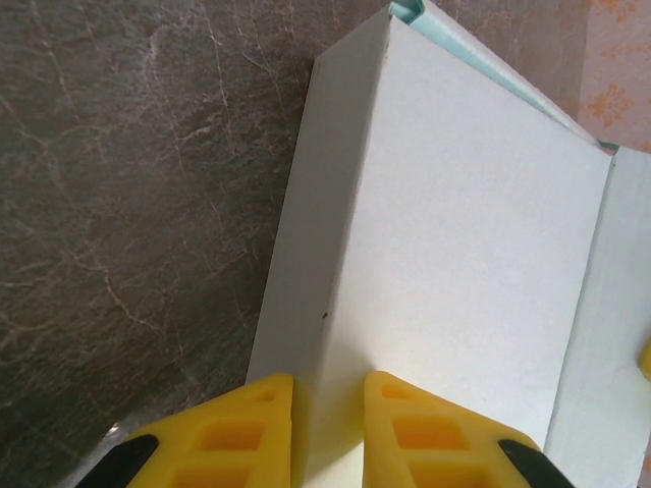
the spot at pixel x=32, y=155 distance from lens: 6.9 cm.
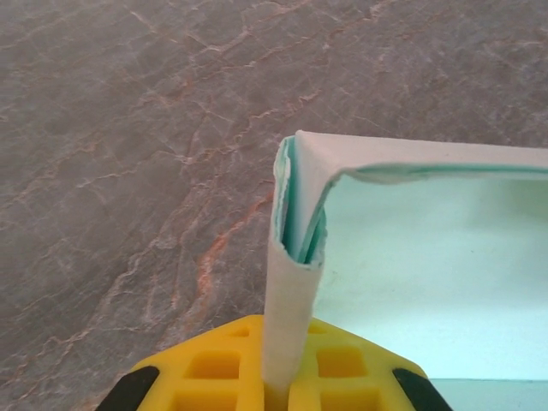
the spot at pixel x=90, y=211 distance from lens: 17.4 cm.
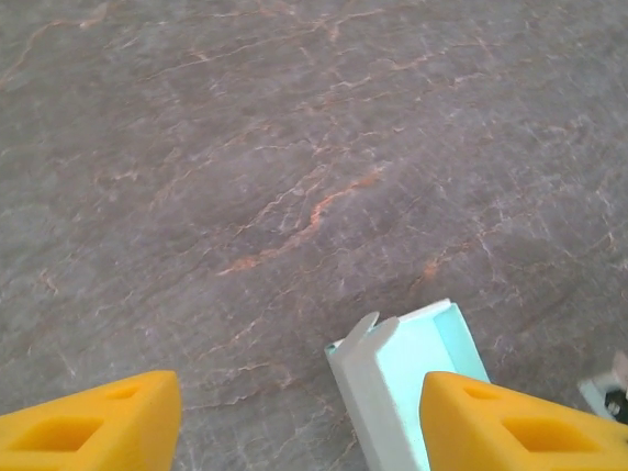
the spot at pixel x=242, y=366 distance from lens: 34.2 cm.
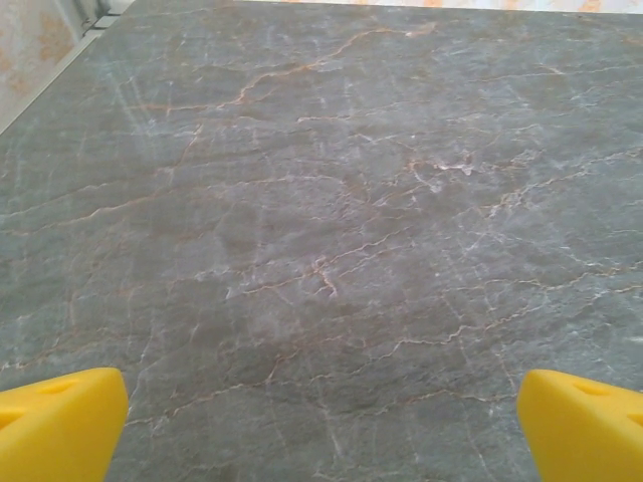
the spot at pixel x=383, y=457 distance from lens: 14.2 cm.
